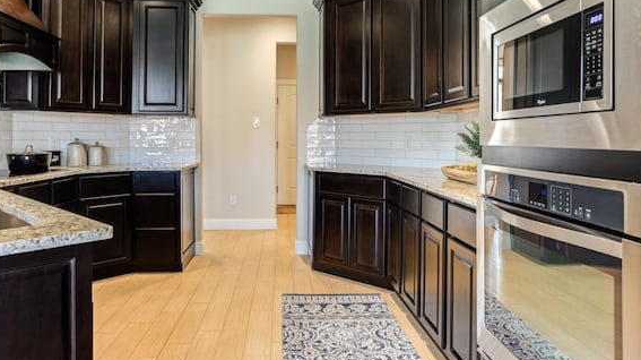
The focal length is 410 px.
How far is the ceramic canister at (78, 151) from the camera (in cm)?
356.6
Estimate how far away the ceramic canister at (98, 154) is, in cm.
368.9
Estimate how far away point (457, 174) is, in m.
2.33
